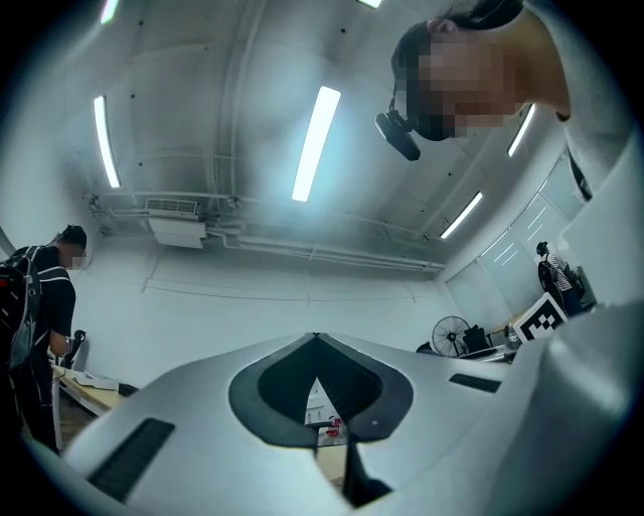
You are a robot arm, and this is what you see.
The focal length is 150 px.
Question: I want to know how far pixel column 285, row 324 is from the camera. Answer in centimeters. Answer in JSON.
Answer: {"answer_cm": 201.0}

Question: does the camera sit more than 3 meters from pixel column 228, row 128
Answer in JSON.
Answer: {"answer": false}

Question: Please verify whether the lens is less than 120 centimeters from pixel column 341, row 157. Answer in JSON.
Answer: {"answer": false}

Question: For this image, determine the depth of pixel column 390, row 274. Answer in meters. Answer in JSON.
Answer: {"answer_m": 3.405}

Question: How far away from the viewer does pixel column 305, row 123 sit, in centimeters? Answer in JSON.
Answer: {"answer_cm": 166.2}

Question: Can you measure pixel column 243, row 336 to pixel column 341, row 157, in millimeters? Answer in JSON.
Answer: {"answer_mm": 3010}

